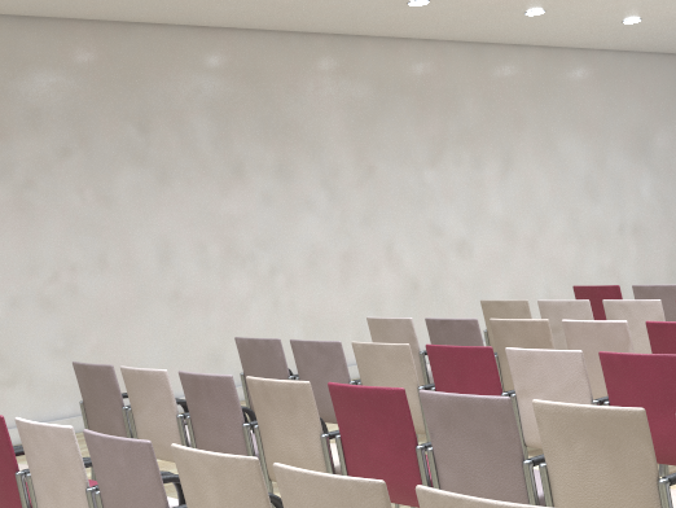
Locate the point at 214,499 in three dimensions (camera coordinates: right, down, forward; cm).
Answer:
(-40, 78, 367)

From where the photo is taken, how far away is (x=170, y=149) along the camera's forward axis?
10.3 meters

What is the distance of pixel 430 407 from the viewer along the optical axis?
4.63 metres

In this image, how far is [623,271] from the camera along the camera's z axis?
1511cm

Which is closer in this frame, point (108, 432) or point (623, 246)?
point (108, 432)

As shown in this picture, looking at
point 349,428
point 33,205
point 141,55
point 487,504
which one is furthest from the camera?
point 141,55

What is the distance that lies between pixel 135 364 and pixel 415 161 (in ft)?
13.6

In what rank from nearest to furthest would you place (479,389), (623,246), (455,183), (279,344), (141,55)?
(479,389) → (279,344) → (141,55) → (455,183) → (623,246)

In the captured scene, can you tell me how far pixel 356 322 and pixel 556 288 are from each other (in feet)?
10.9

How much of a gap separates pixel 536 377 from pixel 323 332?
19.2 feet

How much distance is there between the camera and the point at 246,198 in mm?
10898

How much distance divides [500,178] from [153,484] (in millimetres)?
10029

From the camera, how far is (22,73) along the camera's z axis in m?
9.30

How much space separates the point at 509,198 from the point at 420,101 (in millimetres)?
1782

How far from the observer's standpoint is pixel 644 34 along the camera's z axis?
13887 mm

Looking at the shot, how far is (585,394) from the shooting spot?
5.63 meters

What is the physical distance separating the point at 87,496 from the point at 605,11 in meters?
9.08

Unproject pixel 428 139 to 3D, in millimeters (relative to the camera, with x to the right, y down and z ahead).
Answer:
(972, -1253, 12682)

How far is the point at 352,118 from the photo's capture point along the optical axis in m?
11.9

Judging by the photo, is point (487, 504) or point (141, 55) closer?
point (487, 504)

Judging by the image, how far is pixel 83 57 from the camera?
31.8 feet

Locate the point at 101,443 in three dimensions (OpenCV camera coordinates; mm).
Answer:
(-847, 682, 4081)

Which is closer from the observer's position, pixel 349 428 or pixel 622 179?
pixel 349 428
